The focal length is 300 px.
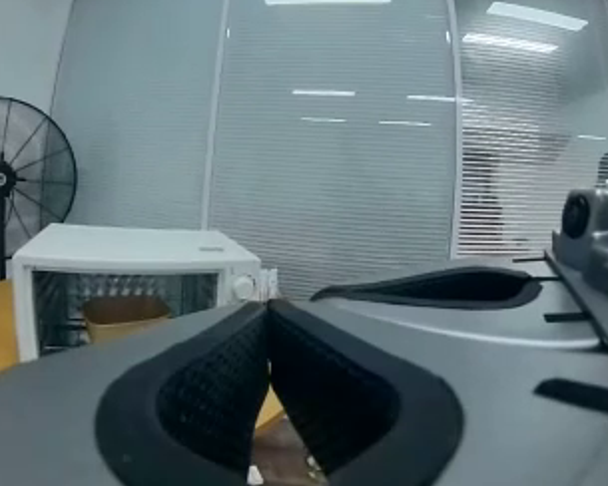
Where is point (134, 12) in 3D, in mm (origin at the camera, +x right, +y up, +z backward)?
(-906, 1190, -1118)

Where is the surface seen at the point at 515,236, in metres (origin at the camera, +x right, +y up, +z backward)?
(0.913, -0.019, -1.226)

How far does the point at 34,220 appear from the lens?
3.948ft

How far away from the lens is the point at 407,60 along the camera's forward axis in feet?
3.617

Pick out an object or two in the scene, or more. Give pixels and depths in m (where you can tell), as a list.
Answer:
- container [124,319]
- microwave [142,281]: 0.691 m

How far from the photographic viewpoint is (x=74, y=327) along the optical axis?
1.946 feet

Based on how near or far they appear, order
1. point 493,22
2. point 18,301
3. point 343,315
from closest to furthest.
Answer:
point 343,315, point 18,301, point 493,22

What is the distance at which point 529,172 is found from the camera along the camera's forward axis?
1.168 metres

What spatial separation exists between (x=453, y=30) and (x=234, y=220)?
4.255ft

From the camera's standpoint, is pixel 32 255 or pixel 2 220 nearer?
pixel 32 255

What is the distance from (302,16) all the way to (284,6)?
0.105m

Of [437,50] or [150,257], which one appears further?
[437,50]

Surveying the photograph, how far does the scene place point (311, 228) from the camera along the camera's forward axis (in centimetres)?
127.2

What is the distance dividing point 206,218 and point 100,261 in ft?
2.964

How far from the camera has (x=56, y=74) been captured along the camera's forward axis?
121.3cm

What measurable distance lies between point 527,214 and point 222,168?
4.440 feet

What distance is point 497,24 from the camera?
1036 millimetres

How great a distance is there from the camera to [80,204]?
1349 millimetres
